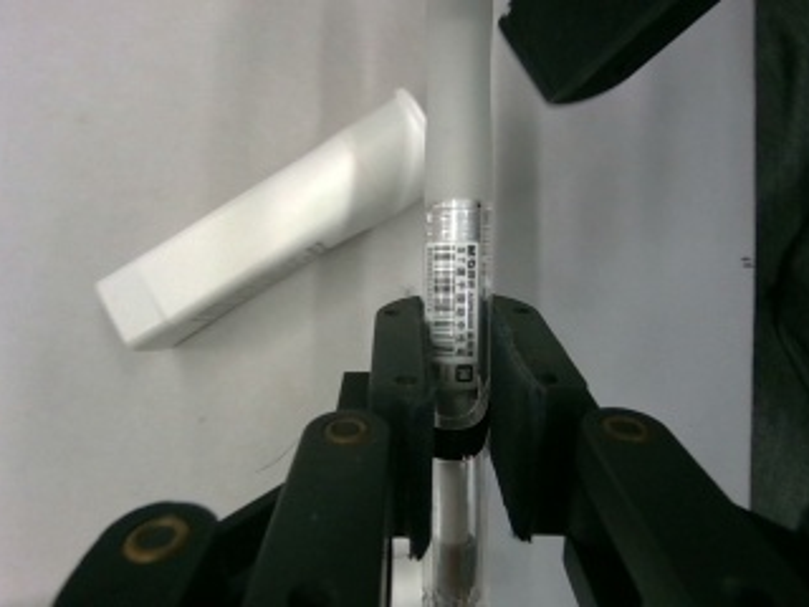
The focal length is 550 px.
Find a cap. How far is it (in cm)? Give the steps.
Location: (135, 309)
Edges: (115, 273), (150, 343)
Size in the image = sqrt((150 - 115)^2 + (343 - 273)^2) = 78 px
True size ≈ 1.9 cm
Distance from the camera = focal length * true size / size in the image = 550 * 1.9 / 78 = 13.4 cm
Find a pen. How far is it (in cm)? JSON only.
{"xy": [458, 153], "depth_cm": 8.1}
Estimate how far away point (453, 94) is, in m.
0.081
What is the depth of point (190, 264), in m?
0.130
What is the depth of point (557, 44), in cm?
9.2
